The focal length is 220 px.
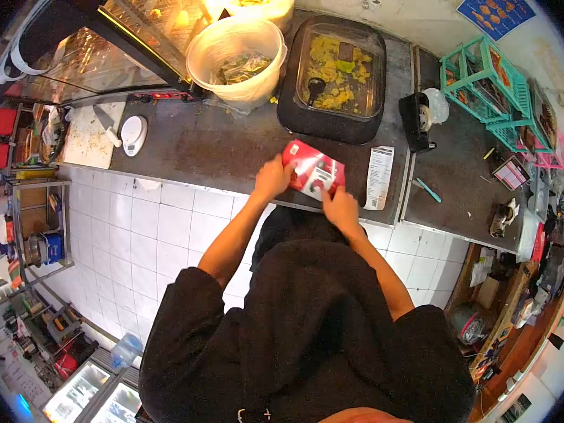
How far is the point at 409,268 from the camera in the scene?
1458 millimetres

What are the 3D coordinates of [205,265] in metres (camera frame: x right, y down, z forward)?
(-0.150, 0.105, 0.396)

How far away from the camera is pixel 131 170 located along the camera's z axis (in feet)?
2.153

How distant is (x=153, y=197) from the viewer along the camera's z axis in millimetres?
1406

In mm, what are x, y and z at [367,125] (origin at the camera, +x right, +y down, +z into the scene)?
(277, -281, 624)

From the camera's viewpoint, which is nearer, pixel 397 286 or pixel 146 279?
pixel 397 286

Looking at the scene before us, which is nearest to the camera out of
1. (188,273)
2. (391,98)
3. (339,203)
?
(188,273)

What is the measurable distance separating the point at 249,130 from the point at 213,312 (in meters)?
0.544

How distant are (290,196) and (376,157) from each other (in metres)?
0.308

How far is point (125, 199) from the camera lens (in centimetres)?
139.3

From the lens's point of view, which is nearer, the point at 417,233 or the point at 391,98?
the point at 391,98

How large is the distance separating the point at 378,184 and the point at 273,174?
1.183 ft

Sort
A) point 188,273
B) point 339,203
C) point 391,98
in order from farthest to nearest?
point 391,98 → point 339,203 → point 188,273

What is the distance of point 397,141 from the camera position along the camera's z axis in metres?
0.631

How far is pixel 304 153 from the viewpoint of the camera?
22.38 inches

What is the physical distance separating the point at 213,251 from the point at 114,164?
24.86 inches

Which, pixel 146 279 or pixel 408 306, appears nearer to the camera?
pixel 408 306

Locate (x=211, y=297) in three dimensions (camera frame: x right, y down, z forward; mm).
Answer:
(-119, 146, 333)

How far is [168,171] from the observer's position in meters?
0.659

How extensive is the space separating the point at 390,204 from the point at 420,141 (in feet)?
0.840

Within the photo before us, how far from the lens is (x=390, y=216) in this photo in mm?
659

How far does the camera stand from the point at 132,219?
1.421 meters

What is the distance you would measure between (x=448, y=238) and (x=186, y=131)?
193.8 centimetres
